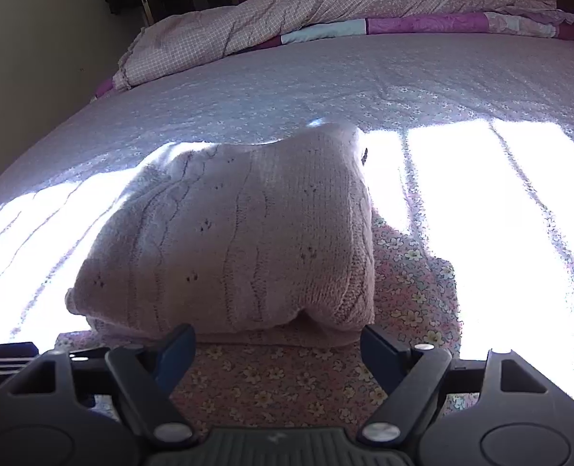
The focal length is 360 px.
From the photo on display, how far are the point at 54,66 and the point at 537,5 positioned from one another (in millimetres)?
2639

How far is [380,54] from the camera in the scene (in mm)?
709

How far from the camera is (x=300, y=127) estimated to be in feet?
1.475

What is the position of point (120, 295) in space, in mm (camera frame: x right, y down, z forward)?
(-96, 35, 188)

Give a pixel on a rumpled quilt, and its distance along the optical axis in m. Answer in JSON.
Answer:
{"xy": [321, 12], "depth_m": 0.975}

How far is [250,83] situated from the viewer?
0.679 meters

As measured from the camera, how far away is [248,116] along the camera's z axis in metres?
0.520

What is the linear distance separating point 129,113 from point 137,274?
68.0 centimetres

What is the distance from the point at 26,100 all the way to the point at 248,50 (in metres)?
1.559

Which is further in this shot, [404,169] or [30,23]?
[30,23]

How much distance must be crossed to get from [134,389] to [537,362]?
7.84 inches

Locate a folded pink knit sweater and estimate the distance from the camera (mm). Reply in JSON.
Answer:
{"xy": [239, 237], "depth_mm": 186}

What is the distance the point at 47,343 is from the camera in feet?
0.772

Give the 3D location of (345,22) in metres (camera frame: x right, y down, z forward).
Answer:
(0.190, -0.679, 0.994)

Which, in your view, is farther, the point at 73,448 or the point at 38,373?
the point at 38,373

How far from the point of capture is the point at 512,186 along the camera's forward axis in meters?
0.275

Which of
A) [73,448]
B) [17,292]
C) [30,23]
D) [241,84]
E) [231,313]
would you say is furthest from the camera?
[30,23]

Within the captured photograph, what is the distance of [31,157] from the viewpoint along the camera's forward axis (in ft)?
2.337

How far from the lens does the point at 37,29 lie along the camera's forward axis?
1.599 metres
